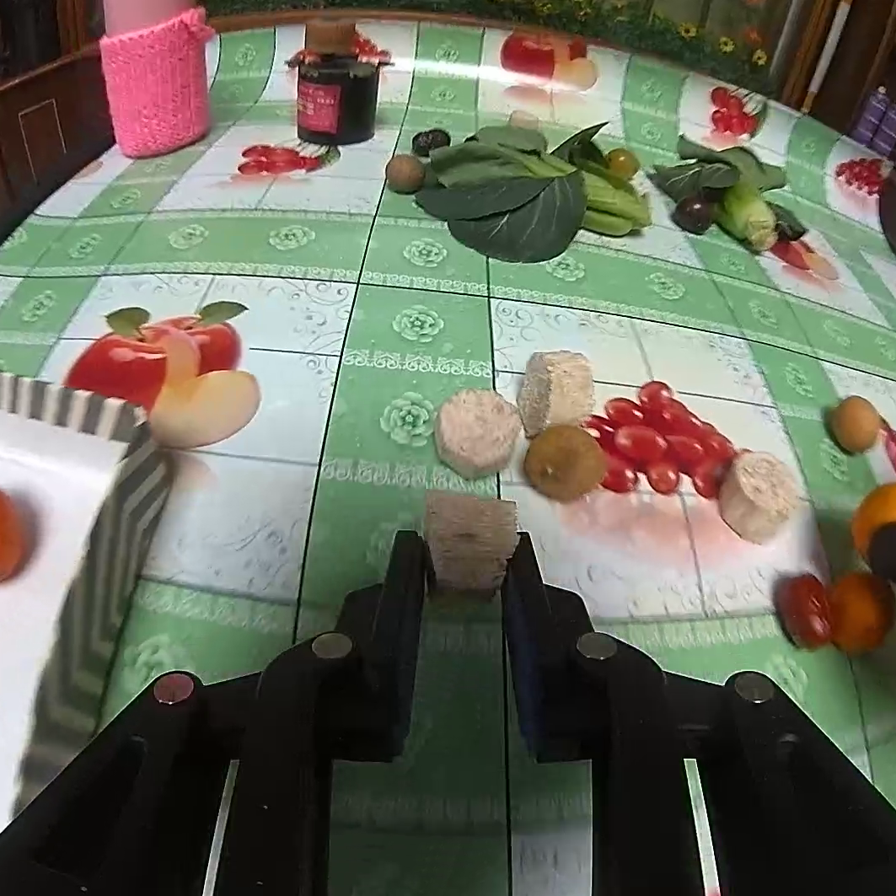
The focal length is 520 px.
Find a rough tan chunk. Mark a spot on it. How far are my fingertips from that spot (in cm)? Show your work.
Where the fingertips would meet: at (458, 562), depth ≈ 13.1 cm
Rough tan chunk: at (469, 549), depth ≈ 10.9 cm
Ahead = object depth - fingertip depth = 10.9 - 13.1 = -2.2 cm
Right of the fingertips ≈ 0.2 cm
Down from the fingertips ≈ -0.8 cm
Distance = sqrt(ahead^2 + right^2 + down^2) = sqrt((-2.2)^2 + 0.2^2 + (-0.8)^2) = 2.3 cm
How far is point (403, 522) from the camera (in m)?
0.157
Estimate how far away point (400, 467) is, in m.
0.168
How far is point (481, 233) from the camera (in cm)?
25.2
